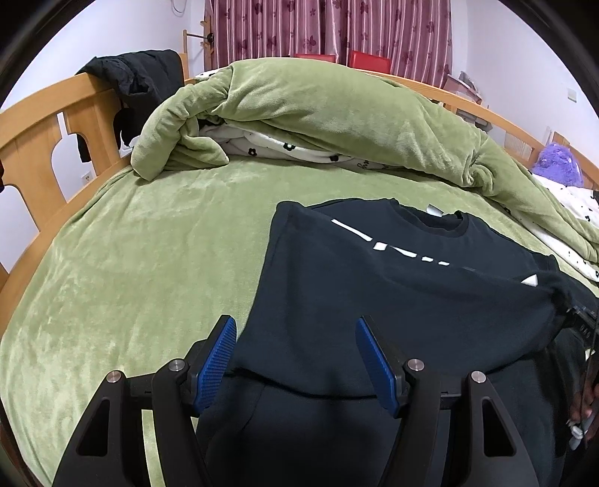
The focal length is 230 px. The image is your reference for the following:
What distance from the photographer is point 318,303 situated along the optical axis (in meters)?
0.224

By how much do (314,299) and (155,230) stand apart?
299 millimetres

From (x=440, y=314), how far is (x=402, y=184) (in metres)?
0.328

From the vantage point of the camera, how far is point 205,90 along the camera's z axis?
0.382m

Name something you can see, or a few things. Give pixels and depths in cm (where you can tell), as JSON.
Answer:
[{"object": "green bed sheet", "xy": [149, 262], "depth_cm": 28.9}, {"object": "dark navy sweatshirt", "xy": [393, 292], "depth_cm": 23.5}, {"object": "white flowered quilt", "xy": [284, 149], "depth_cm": 46.6}, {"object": "rolled green blanket", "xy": [318, 112], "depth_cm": 38.7}, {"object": "purple plush toy", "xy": [558, 165]}, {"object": "black garment", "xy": [138, 75]}]

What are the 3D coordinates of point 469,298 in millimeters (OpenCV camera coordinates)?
(216, 47, 224)

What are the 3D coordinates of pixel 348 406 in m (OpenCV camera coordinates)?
(0.043, 0.119, 0.158)

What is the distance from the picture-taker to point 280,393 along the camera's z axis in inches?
6.56

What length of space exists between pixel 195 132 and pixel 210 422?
1.863 feet

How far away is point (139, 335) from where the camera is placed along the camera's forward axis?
0.682 feet

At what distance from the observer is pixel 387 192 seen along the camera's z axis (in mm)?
418

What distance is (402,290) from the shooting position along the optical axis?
23.6cm

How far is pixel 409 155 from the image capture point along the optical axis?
0.418m

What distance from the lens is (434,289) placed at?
9.26 inches

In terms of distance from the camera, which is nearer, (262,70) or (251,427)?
(251,427)

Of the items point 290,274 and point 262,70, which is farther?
point 262,70

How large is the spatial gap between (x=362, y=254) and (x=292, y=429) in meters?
0.201
